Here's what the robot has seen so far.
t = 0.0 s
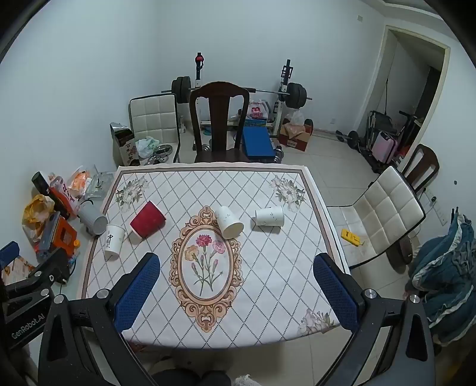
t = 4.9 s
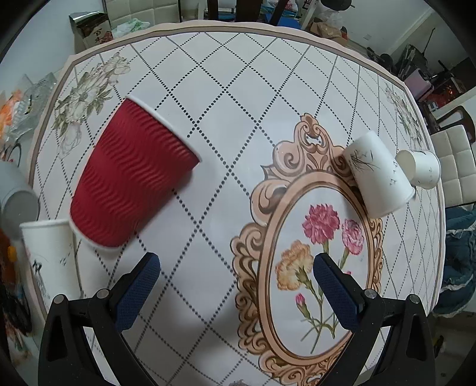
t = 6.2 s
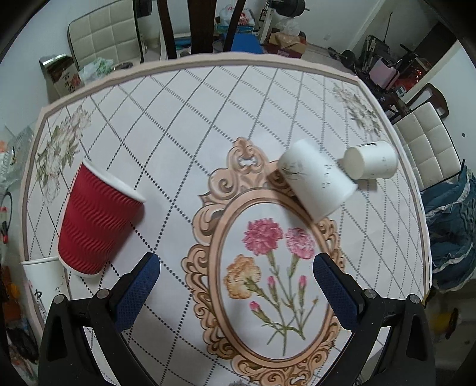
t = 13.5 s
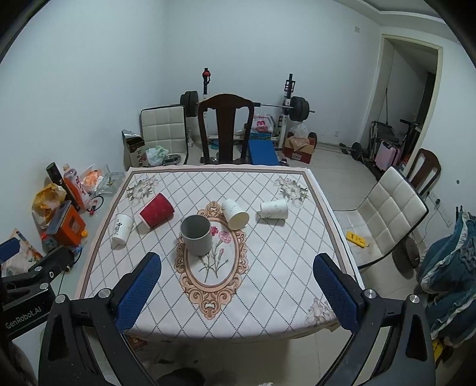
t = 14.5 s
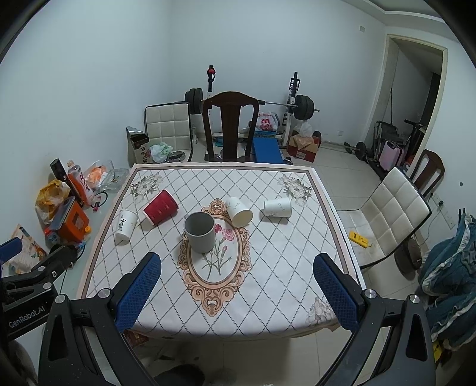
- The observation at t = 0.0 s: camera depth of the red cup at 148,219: 0.52 m
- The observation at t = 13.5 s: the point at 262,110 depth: 2.25 m
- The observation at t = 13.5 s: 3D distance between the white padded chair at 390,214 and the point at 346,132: 2.27 m
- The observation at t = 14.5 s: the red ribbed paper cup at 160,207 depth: 0.57 m
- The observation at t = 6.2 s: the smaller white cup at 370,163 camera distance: 0.22 m
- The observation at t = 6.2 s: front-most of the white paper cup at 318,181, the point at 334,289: the point at 334,289
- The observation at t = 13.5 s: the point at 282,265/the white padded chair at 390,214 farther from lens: the white padded chair at 390,214
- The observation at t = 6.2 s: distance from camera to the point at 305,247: 0.22 m
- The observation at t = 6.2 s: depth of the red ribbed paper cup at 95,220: 0.13 m
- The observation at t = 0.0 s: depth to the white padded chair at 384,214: 0.84 m
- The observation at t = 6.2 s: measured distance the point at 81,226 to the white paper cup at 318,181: 0.25 m
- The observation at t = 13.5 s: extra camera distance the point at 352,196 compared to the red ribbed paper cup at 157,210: 1.30 m
